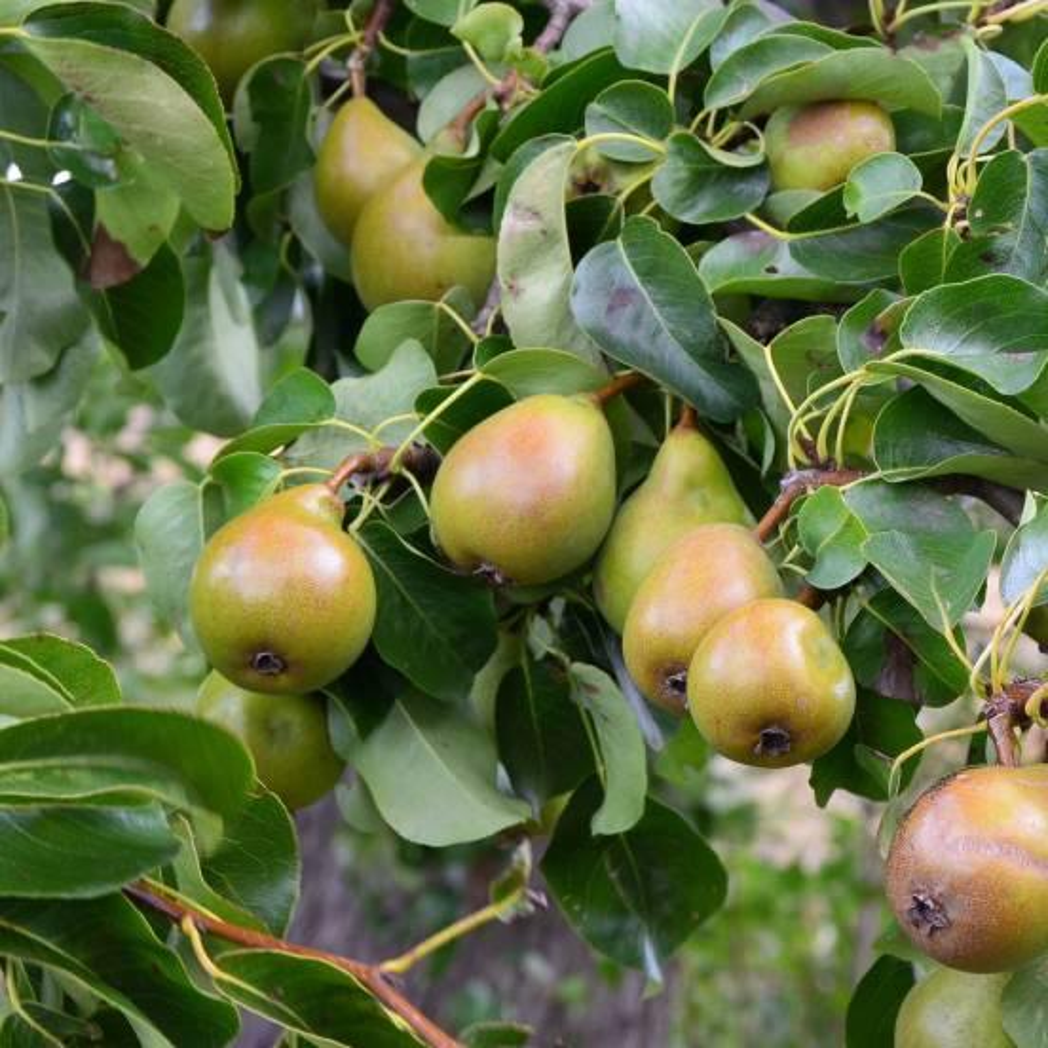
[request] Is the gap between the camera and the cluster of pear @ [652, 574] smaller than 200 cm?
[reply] yes
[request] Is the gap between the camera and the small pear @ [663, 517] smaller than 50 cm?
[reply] no
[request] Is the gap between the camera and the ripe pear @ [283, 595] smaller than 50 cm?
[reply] no
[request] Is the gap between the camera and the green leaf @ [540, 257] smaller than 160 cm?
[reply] yes
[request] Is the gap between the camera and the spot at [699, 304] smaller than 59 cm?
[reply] no
